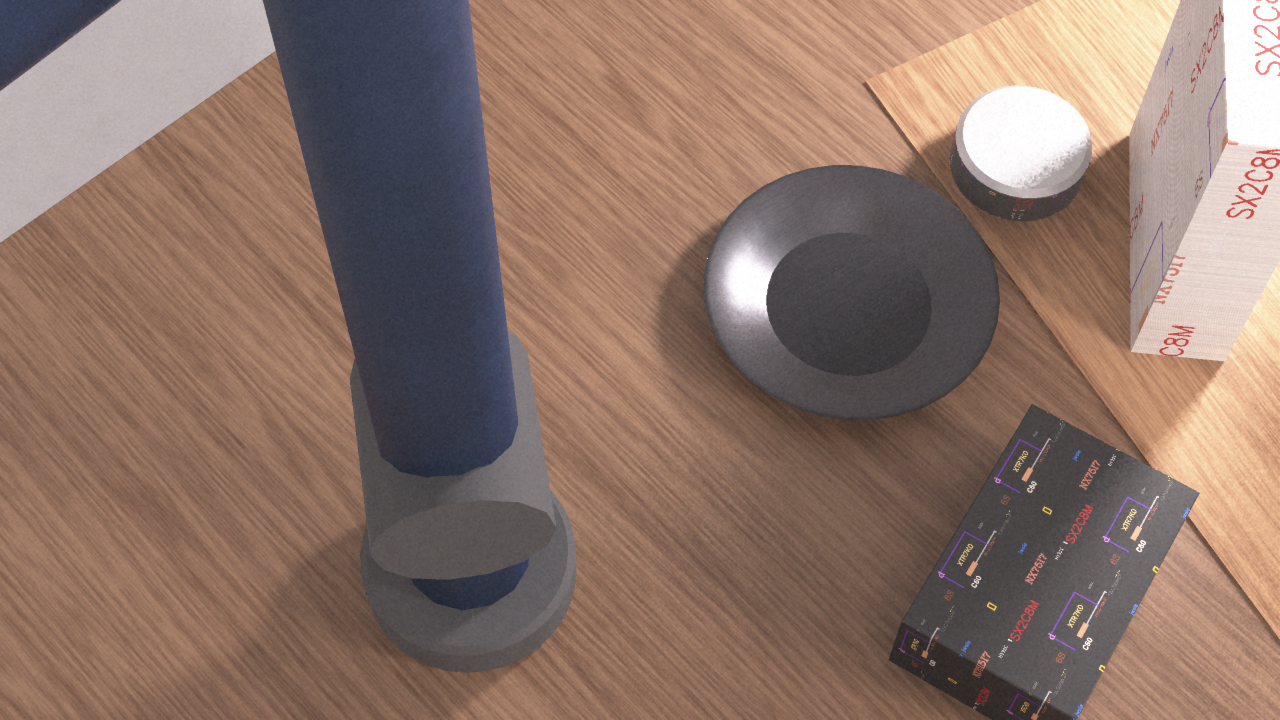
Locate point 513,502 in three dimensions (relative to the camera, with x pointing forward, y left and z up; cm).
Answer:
(96.7, 6.0, -6.8)

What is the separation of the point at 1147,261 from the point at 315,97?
653mm

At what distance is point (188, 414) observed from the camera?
1209 mm

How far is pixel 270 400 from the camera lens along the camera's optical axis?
1213mm

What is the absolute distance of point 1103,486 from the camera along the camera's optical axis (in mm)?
1124

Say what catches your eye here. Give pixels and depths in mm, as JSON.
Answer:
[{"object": "plate", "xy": [851, 292], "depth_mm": 1248}]

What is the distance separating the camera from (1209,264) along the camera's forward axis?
1.14 meters

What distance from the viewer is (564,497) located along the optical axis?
1185 mm

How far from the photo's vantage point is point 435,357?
86.2cm

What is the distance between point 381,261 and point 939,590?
43.2 cm

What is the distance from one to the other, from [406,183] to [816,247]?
1.820 ft

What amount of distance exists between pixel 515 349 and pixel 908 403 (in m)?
0.28

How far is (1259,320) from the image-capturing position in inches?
48.96

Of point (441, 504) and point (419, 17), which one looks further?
point (441, 504)

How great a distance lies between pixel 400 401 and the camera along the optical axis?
900mm

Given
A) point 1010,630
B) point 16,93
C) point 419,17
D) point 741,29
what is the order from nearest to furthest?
point 419,17 < point 1010,630 < point 741,29 < point 16,93

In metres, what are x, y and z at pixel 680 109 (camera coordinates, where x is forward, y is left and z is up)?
(1.318, -0.026, 0.162)

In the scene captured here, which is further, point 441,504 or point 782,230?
point 782,230
